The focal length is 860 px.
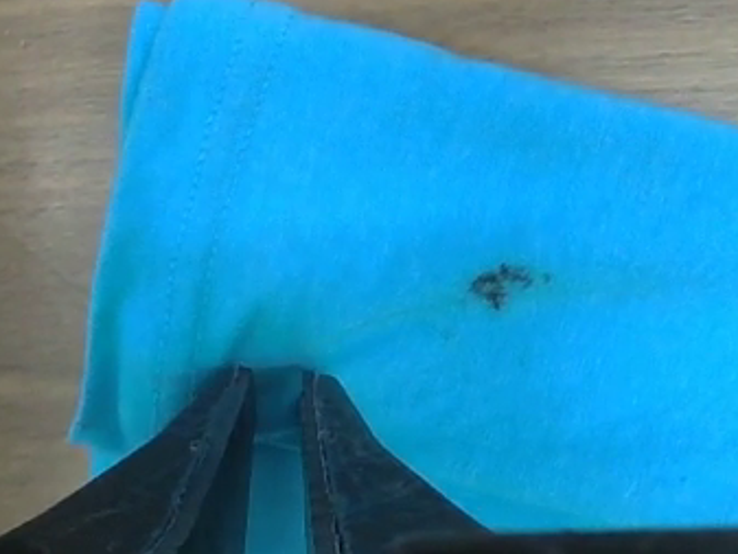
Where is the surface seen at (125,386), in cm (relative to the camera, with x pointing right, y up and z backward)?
(-4.3, -1.9, -14.7)

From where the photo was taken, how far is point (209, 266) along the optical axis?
145 millimetres

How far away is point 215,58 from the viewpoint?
14.2cm

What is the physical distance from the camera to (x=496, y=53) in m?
0.147

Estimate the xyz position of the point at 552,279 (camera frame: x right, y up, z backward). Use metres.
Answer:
(0.031, 0.000, -0.147)

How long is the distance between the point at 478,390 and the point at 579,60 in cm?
5.9

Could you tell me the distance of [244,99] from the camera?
14.2 centimetres

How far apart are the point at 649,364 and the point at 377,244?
5.1 cm

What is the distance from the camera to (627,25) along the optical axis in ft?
0.483

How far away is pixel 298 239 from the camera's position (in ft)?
0.476

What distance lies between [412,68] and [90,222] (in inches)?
2.43

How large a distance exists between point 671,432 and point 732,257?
0.032 meters

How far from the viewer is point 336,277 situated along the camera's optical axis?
0.146 m

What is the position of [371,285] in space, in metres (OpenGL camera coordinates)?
(0.000, -0.002, -0.146)

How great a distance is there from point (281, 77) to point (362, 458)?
70mm

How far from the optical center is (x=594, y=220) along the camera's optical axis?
5.74 inches

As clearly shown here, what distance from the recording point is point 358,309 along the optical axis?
14.7cm

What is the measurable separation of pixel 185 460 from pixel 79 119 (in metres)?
0.074
